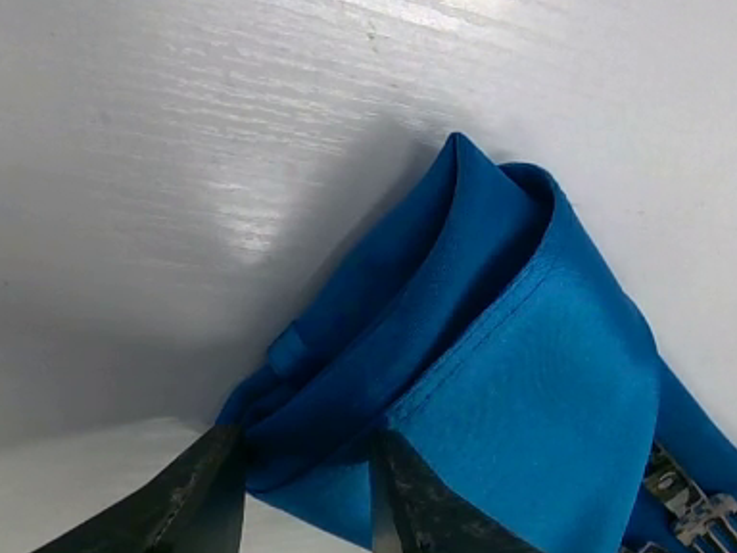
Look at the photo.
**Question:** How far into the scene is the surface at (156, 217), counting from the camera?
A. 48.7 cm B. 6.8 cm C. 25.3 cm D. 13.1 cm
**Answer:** D.

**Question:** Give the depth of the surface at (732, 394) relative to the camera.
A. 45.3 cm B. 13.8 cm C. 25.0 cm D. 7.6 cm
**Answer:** C.

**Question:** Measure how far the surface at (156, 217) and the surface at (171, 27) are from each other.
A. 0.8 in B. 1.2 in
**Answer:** B.

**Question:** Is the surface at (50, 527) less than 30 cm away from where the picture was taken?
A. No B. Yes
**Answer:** B.

